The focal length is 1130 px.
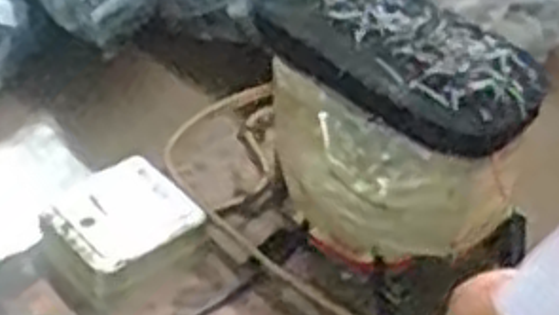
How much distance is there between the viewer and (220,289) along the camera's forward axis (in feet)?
1.355

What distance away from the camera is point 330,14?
379 millimetres

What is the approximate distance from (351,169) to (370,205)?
13 mm

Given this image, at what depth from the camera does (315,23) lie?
37.6 centimetres

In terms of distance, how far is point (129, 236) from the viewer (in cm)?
40.5

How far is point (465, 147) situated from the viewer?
0.344 m

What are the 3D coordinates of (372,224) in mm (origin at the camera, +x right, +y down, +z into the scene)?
(31, 22, 375)

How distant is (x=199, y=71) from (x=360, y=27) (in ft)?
0.690

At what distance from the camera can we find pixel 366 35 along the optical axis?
368 millimetres

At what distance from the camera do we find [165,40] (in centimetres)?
57.6

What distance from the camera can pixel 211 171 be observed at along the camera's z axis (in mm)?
468

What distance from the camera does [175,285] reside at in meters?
0.415

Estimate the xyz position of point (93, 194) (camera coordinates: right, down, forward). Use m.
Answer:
(-0.068, 0.013, 0.419)

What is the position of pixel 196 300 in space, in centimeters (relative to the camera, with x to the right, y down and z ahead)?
(-3.0, 5.1, 41.0)

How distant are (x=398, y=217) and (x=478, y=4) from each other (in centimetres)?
19.8

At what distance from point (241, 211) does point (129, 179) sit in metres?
0.046
